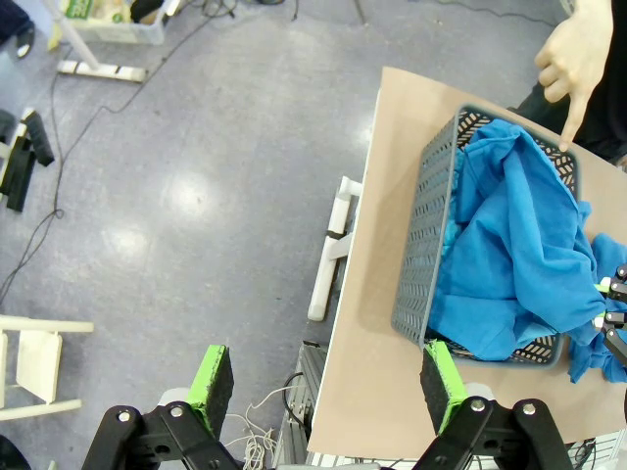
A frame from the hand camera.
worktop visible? yes
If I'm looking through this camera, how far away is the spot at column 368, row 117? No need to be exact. Its depth is about 141 cm.
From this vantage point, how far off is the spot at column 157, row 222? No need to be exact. Somewhere near 128 cm.
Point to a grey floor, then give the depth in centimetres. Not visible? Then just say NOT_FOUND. column 196, row 196, 130 cm
